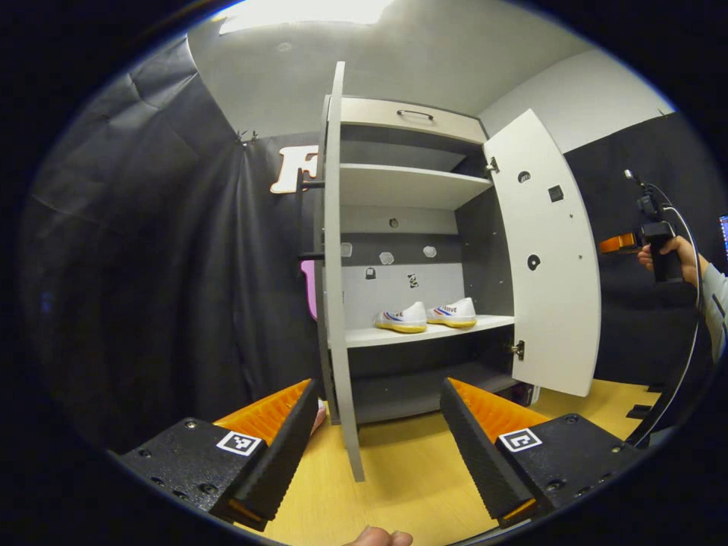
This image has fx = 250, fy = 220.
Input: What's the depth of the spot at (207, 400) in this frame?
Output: approximately 59cm
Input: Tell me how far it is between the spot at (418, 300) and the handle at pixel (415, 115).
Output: approximately 70cm
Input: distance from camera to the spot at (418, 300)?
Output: approximately 81cm
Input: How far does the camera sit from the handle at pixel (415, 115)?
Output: approximately 58cm
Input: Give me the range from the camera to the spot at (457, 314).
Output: approximately 52cm
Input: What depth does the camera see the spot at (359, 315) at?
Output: approximately 77cm
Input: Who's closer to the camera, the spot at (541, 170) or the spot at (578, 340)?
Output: the spot at (578, 340)
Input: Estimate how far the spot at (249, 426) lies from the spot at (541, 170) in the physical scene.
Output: approximately 69cm
